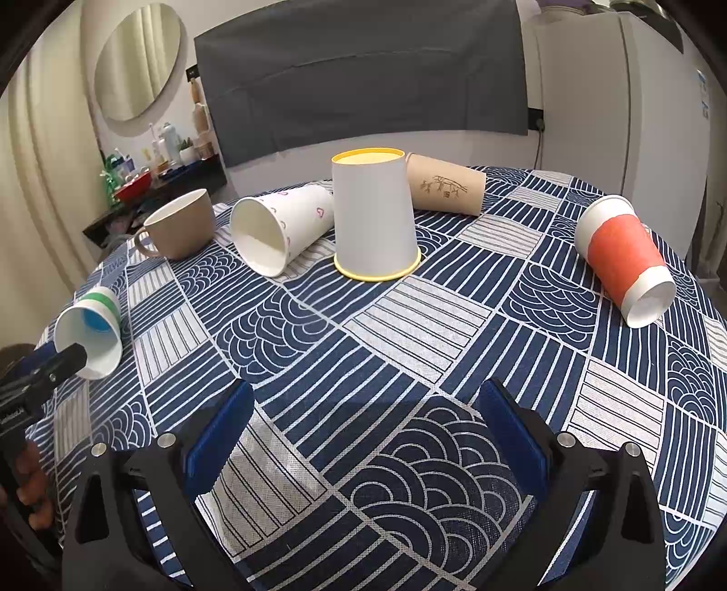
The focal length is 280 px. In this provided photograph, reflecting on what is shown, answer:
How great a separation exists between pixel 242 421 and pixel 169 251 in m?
0.306

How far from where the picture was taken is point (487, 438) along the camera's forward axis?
0.116 m

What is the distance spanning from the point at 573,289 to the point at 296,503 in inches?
9.48

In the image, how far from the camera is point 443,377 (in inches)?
5.83

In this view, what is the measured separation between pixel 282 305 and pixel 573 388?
8.37 inches

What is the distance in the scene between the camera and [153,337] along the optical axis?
0.207m

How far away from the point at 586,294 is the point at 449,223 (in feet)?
0.528

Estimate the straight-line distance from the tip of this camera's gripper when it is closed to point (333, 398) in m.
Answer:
0.030

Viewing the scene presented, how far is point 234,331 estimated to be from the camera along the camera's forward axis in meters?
0.199

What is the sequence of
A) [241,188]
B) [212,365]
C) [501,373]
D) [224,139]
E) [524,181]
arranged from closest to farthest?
[501,373] → [212,365] → [524,181] → [224,139] → [241,188]

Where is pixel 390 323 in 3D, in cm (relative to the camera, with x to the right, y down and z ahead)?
(1.9, 1.3, 18.4)

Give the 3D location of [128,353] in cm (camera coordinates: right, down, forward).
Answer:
(-22.4, 4.7, 19.5)

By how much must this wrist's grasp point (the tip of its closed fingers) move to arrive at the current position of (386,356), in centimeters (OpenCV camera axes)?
(1.3, -0.5, 3.6)

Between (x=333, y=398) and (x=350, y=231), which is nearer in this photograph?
(x=333, y=398)

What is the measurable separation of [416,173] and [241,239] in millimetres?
188

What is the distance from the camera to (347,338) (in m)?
0.180

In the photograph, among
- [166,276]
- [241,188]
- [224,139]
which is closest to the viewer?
[166,276]

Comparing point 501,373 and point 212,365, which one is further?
point 212,365

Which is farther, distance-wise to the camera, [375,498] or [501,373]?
[501,373]

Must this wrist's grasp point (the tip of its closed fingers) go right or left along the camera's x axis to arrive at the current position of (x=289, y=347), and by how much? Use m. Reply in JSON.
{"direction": "left", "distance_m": 0.050}

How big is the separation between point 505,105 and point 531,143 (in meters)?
0.178

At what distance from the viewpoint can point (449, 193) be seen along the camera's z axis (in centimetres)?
26.4

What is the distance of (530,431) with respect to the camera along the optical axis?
70mm

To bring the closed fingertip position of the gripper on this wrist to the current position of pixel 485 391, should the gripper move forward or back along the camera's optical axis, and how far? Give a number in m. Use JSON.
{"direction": "back", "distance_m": 0.025}

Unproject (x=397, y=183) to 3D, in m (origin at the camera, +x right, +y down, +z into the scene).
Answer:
(0.025, -0.084, 0.182)

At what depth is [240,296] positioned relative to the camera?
23.3cm

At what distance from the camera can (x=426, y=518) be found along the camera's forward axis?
0.303 ft
